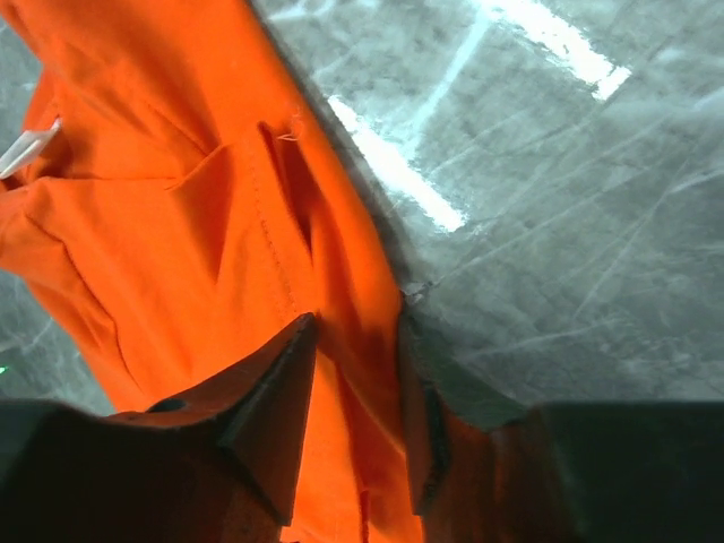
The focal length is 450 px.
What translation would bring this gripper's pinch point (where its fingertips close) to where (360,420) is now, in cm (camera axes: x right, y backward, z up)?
(0.2, -0.4, -3.4)

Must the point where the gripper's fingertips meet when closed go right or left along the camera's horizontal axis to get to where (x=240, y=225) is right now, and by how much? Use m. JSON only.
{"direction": "left", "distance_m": 0.042}

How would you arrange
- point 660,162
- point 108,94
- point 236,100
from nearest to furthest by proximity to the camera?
point 660,162
point 236,100
point 108,94

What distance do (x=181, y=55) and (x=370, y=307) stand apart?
0.112 m

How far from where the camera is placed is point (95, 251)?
0.215 m

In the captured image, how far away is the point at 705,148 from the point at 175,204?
0.539 feet

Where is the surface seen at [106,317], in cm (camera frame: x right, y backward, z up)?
(-14.0, -23.4, -2.6)

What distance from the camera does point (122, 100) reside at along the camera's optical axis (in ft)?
0.557

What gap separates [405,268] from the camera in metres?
0.144

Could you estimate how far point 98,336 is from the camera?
23.9cm

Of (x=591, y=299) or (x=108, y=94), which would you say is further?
(x=108, y=94)

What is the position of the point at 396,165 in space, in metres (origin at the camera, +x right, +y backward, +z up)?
(0.008, -0.136, 0.032)

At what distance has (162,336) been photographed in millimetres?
207

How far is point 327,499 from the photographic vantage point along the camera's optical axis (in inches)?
6.50

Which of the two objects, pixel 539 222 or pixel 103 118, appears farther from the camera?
pixel 103 118

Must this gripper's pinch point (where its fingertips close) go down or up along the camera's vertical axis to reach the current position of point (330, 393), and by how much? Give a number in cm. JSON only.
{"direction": "down", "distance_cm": 2.4}

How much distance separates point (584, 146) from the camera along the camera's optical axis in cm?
10.8

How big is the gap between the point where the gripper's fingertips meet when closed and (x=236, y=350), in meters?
0.057

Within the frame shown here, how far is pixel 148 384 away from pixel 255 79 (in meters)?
0.165

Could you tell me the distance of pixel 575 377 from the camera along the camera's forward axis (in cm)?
12.6

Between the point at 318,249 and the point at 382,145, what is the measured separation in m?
0.038

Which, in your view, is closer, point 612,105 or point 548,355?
point 612,105

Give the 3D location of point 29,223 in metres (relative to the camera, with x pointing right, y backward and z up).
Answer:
(-0.175, -0.226, 0.024)

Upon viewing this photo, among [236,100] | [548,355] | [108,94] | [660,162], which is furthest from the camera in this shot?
[108,94]

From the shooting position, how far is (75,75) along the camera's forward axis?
0.578 feet

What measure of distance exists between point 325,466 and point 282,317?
57mm

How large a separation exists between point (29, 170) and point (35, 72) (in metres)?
0.051
